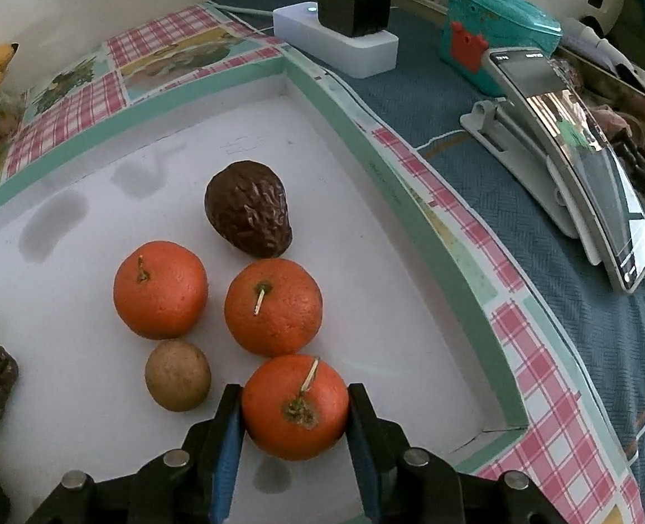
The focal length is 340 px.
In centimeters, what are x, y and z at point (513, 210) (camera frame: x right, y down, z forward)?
(11.1, -3.3, 17.6)

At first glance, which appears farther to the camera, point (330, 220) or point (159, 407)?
point (330, 220)

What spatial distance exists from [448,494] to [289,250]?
120 millimetres

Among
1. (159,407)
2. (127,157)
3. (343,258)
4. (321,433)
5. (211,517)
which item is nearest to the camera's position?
(211,517)

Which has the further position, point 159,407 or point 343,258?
point 343,258

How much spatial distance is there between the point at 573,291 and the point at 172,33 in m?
0.44

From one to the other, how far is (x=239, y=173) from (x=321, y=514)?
14.3cm

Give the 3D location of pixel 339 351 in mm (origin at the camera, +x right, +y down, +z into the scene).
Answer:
(7, 36, 135)

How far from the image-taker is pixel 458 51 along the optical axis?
236 millimetres

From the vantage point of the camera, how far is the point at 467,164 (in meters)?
0.19

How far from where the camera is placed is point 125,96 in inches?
8.71

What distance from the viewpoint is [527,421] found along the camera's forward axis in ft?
0.31

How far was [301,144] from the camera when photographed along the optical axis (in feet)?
0.62

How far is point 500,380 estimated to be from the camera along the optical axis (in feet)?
0.36

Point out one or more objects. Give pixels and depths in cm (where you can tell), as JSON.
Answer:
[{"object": "teal box", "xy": [499, 32]}, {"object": "stand", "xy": [529, 163], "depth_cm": 19.1}, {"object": "dark avocado", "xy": [248, 208], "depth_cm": 13.6}, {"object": "orange", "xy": [295, 406], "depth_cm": 9.6}, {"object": "brown kiwi", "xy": [178, 375], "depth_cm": 10.7}]

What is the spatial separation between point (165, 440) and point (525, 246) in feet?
0.66

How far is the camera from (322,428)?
0.10 meters

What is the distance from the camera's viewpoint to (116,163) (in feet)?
0.61
